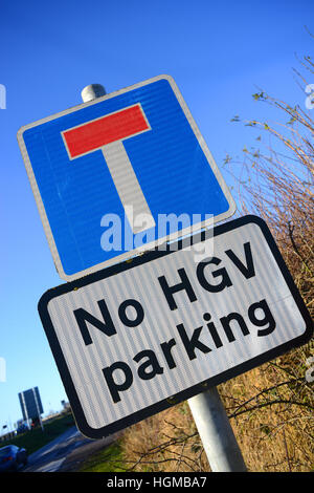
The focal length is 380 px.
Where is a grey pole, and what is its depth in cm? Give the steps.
Pixel: (203, 402)
Endpoints: (90, 87), (231, 471)
Size in the image = sqrt((231 - 90)**2 + (471 - 87)**2) = 409 px
Actual size ~ 100.0 cm
Distance = focal length * actual size / size in the image = 380 * 100.0 / 409 = 92.9 cm
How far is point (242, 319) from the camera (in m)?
0.995
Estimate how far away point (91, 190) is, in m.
1.180
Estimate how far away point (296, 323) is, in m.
0.994
